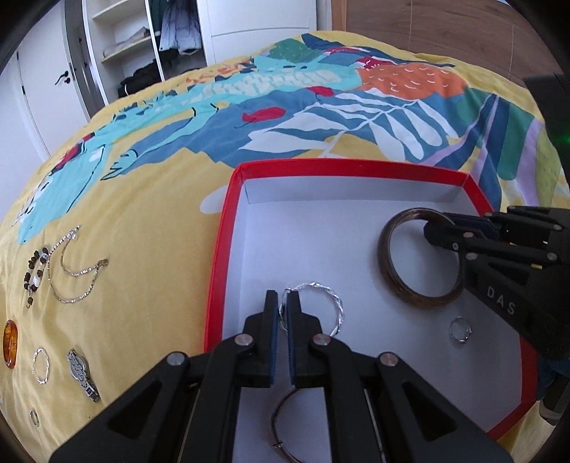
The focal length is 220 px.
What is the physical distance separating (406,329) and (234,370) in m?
0.099

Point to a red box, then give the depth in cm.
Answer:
(228, 228), 12.1 cm

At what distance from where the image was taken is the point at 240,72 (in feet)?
1.676

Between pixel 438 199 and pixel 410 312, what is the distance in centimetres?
10.6

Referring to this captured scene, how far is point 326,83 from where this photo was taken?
1.222 feet

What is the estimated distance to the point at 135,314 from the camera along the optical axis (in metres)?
0.118

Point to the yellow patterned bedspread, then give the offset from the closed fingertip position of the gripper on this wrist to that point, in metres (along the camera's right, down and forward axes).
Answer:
(160, 232), offset (-0.097, -0.041, 0.026)

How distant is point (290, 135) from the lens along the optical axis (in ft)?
0.706

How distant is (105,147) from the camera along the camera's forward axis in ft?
1.015

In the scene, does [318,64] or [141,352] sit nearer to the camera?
[141,352]

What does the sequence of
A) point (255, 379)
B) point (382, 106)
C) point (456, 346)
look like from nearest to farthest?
point (255, 379) < point (456, 346) < point (382, 106)

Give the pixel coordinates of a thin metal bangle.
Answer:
(274,417)

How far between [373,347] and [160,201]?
0.665ft

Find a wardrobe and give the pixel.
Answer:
[150,46]

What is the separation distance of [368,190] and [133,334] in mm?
195

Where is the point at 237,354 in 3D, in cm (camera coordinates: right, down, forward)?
(-1.5, 4.0, 6.7)

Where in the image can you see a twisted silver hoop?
(333, 303)

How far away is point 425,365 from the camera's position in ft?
0.298

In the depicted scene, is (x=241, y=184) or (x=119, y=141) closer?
(x=241, y=184)

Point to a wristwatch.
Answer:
(82, 374)

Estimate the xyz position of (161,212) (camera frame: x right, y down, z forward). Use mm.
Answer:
(-105, -24, 169)

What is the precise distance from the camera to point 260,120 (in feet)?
0.854

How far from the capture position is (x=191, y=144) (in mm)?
232
